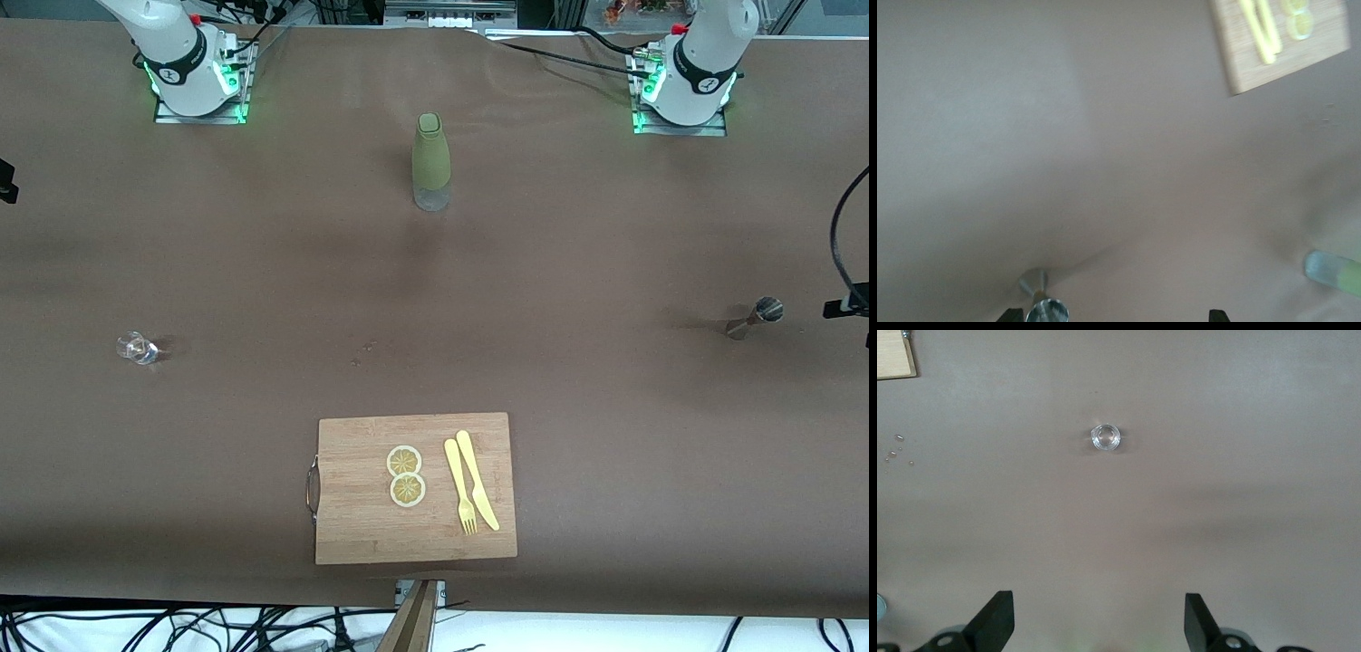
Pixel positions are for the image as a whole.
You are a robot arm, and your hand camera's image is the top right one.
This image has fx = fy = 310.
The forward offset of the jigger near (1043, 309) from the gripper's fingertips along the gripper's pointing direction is 18.7 centimetres.
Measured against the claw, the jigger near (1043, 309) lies left.
